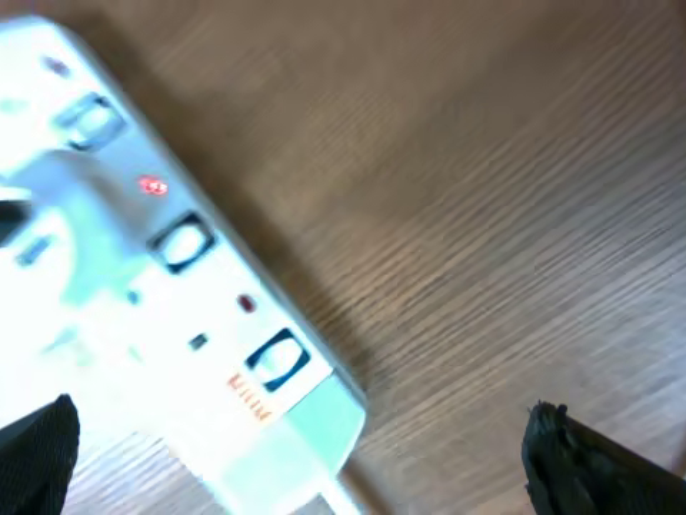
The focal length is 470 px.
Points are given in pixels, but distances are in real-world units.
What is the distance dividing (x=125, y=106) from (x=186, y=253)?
0.195 ft

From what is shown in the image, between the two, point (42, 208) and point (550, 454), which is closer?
point (550, 454)

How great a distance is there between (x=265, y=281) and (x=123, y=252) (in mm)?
53

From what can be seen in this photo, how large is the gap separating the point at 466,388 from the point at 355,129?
4.32 inches

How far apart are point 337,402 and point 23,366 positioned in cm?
14.4

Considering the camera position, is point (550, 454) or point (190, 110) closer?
point (550, 454)

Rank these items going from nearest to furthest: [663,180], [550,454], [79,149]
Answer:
[550,454], [79,149], [663,180]

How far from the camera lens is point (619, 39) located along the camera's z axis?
0.554ft

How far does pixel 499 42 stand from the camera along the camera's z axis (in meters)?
0.171

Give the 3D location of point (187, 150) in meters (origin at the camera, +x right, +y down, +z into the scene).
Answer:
(-0.062, -0.042, 0.180)

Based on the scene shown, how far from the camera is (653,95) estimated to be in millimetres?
171

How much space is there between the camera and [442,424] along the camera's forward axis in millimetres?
190

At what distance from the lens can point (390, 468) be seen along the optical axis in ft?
0.635

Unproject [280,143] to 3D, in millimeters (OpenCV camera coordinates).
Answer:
(-24, -44, 178)

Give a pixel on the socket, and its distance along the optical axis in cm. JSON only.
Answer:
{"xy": [157, 272], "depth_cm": 16.1}

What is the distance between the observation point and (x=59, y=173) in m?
0.128

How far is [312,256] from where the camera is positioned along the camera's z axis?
0.183m

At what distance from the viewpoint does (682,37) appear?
0.168m
